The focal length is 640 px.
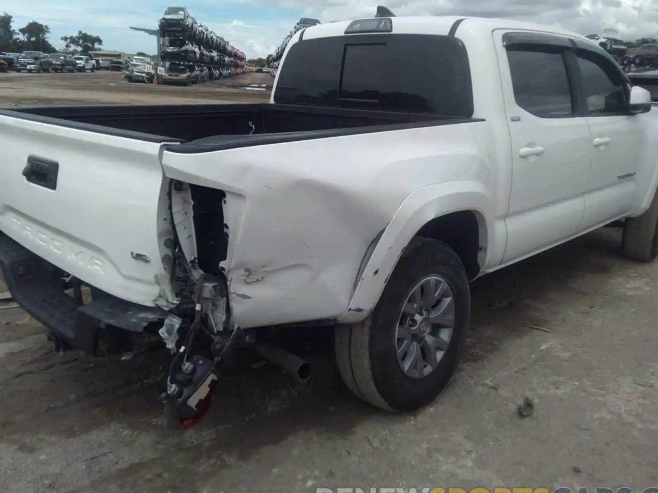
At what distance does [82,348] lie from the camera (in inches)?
107

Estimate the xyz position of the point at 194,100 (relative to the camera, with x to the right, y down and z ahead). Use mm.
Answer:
(-5168, -5619, 24556)

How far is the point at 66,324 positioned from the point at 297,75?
2.59 meters

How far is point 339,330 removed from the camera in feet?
10.1

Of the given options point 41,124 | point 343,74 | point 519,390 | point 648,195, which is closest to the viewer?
point 41,124

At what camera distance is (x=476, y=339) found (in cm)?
430

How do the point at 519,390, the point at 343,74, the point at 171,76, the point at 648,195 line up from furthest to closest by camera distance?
the point at 171,76 > the point at 648,195 > the point at 343,74 > the point at 519,390

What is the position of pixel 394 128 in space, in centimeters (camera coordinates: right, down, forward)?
(31, -55, 301)

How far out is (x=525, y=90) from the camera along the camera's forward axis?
395 cm

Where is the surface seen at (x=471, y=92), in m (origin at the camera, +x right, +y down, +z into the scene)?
(0.82, -0.89, 3.66)

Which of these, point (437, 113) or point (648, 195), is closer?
point (437, 113)

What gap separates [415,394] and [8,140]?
2.45 m

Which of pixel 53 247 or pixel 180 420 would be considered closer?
pixel 180 420

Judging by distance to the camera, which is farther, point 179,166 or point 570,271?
point 570,271

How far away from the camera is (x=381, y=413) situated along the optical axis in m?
3.35

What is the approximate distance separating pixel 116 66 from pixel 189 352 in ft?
262

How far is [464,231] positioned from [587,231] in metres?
1.80

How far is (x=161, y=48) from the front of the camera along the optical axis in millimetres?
38896

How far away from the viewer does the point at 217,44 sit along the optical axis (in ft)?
173

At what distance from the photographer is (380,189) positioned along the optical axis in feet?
9.22

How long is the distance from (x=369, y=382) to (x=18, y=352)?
2.23m

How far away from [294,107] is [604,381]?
272 centimetres

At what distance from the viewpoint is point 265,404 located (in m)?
3.43
